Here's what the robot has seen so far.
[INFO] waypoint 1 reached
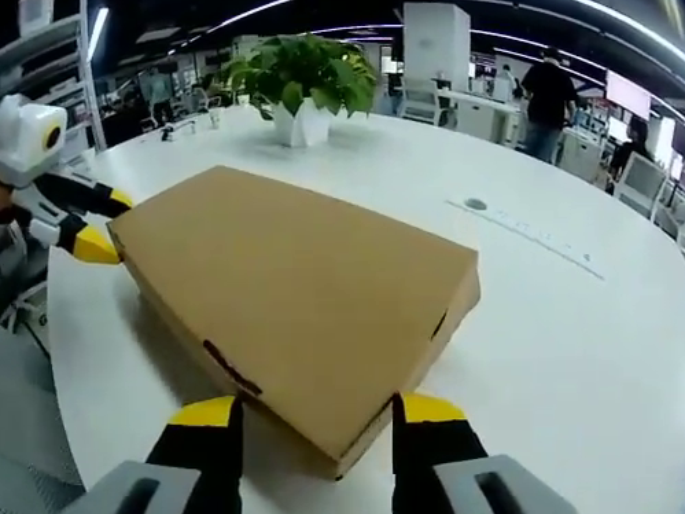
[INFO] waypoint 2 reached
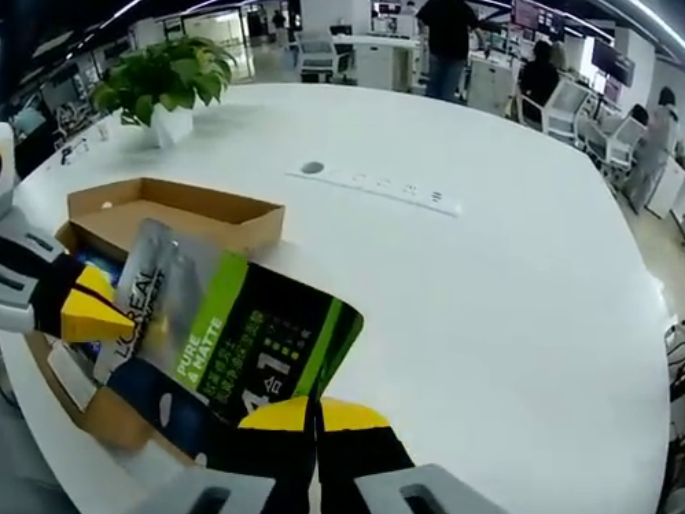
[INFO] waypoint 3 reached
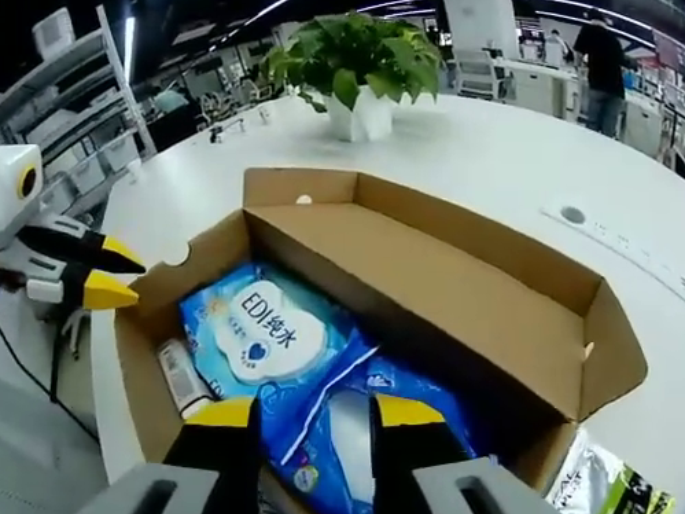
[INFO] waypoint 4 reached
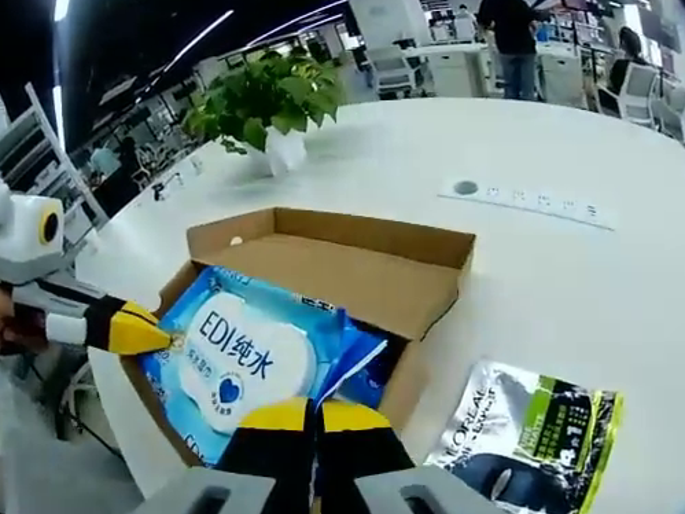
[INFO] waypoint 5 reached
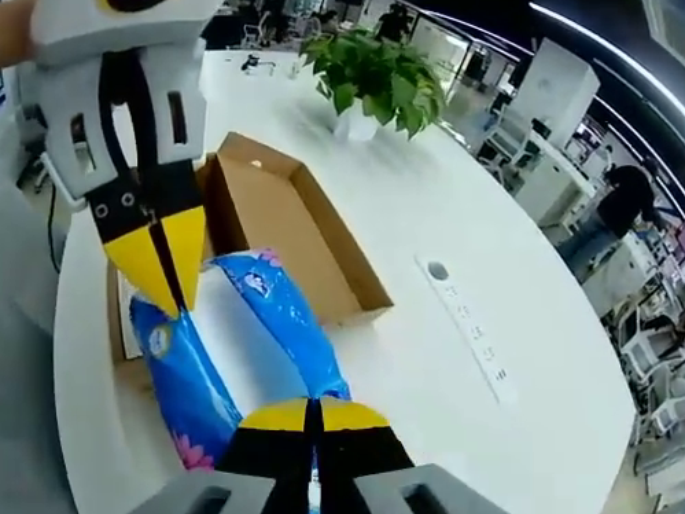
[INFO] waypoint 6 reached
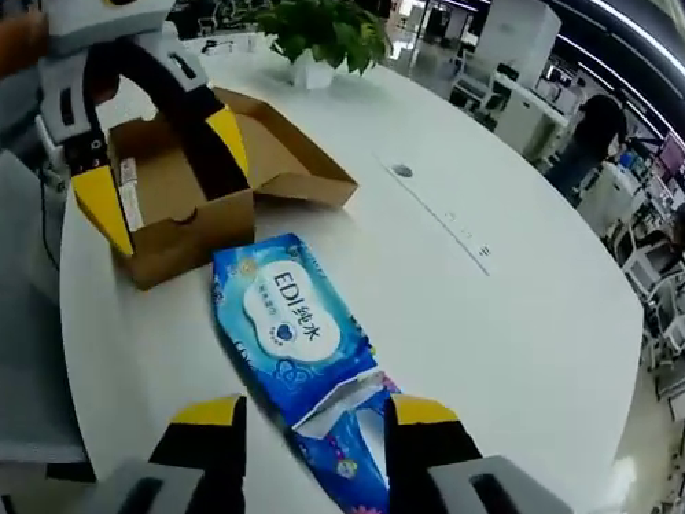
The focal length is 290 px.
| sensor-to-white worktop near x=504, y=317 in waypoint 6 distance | 36 cm |
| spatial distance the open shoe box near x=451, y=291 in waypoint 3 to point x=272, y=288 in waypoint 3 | 15 cm |
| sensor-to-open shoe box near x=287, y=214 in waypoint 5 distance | 41 cm |
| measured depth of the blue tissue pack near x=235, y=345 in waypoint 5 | 13 cm |
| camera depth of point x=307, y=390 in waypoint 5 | 12 cm |
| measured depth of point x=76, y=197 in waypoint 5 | 7 cm |
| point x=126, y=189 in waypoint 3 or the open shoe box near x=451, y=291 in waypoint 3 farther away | point x=126, y=189 in waypoint 3 |
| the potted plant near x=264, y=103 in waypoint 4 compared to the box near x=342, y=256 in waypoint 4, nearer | the box |
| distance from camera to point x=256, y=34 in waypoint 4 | 479 cm |
